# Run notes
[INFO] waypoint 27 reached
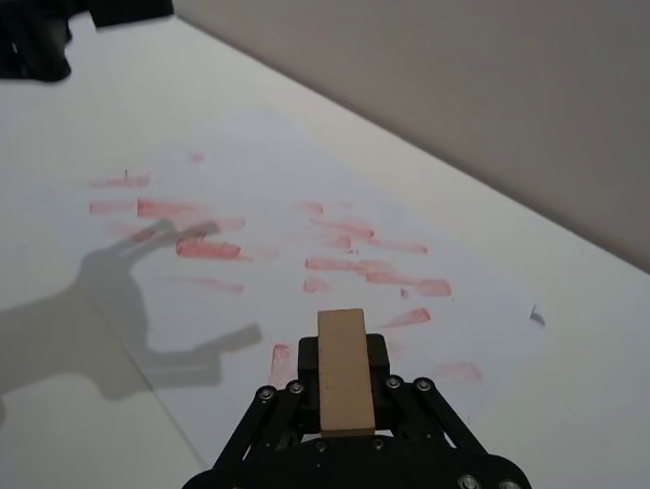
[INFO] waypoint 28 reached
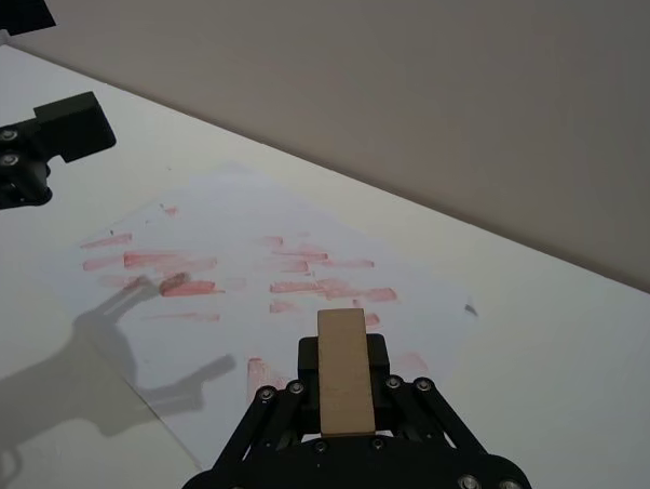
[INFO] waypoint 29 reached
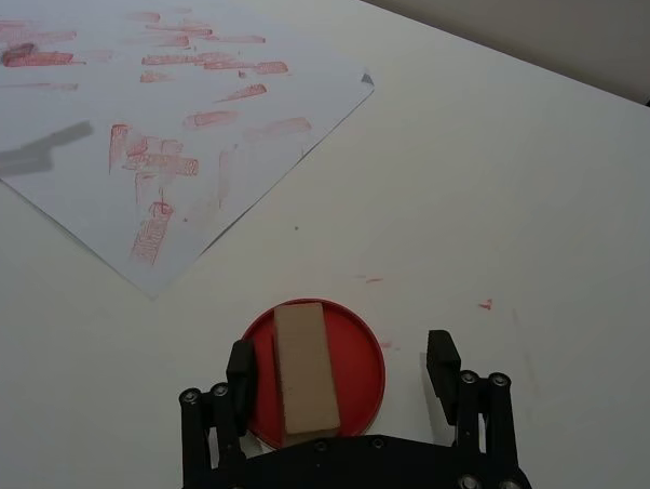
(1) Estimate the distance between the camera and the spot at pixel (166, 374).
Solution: About 7.3 inches.
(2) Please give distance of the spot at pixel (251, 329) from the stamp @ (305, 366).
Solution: About 1.6 inches.
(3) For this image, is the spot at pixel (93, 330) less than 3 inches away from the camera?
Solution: No.
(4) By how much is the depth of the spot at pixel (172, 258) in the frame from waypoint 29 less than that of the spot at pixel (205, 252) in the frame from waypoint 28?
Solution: 5.7 inches.
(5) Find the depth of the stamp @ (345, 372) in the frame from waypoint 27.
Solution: About 5.7 inches.
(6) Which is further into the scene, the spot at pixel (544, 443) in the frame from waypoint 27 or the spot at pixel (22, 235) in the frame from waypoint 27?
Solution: The spot at pixel (22, 235) in the frame from waypoint 27.
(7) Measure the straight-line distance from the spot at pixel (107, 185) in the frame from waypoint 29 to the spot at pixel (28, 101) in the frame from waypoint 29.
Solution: About 3.4 inches.
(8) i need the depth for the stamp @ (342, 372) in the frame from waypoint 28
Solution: About 5.7 inches.
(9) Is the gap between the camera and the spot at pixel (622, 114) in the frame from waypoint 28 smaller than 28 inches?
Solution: Yes.
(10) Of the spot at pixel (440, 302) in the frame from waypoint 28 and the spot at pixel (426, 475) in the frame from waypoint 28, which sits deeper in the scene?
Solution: The spot at pixel (440, 302) in the frame from waypoint 28.
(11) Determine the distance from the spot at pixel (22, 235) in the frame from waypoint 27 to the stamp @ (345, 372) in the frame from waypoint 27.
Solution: About 9.7 inches.
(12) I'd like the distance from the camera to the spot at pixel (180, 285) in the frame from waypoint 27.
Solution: About 10.4 inches.
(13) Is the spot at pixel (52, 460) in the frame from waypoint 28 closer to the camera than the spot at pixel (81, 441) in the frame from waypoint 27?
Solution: No.
